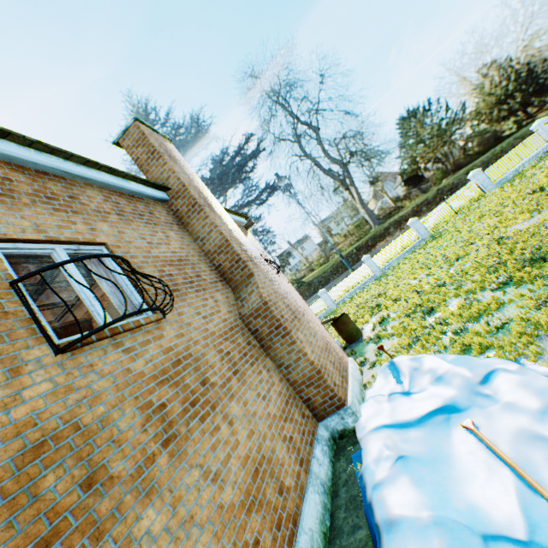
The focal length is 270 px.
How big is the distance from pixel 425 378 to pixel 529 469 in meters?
2.05

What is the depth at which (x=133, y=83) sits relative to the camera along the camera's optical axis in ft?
203

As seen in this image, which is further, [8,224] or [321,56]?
[321,56]

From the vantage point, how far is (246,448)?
180 inches

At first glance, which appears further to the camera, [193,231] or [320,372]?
[193,231]

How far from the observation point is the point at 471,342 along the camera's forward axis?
6.34 m

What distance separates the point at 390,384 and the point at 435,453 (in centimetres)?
168

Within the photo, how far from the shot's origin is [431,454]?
9.91ft

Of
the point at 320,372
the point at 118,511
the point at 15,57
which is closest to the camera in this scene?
the point at 118,511

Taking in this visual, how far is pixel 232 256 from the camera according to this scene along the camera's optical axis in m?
8.07

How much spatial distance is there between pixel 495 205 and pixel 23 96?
82081 millimetres

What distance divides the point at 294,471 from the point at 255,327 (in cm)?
325

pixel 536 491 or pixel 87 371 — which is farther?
pixel 87 371

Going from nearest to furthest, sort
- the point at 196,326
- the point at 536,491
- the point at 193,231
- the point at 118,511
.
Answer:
the point at 536,491 < the point at 118,511 < the point at 196,326 < the point at 193,231

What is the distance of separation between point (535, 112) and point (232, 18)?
201 feet

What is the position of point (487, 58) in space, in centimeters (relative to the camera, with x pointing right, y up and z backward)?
(3886, 3917, -4984)

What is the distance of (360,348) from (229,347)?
7.47m

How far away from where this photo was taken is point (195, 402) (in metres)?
4.39

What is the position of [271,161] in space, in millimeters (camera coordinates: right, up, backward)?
(-595, 31283, -76125)

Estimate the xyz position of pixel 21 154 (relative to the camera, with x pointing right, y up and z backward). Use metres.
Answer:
(-4.32, 2.05, -4.70)

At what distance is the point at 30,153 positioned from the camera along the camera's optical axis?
192 inches

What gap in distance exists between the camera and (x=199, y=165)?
7612 centimetres

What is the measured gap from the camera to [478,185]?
23.5 meters
